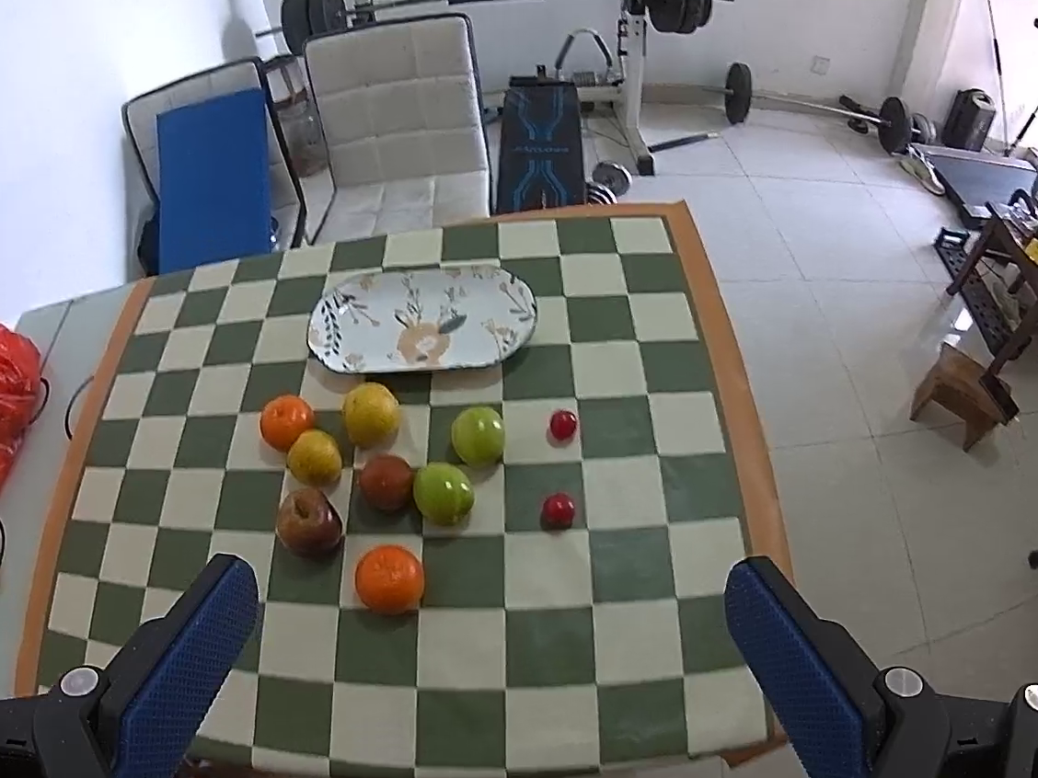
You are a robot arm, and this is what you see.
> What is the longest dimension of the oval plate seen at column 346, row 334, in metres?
0.278m end to end.
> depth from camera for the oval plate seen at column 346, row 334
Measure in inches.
26.6in from the camera.
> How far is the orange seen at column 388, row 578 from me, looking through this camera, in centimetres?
Roughly 47.3cm.
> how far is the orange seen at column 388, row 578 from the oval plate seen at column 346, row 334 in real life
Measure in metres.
~0.322m
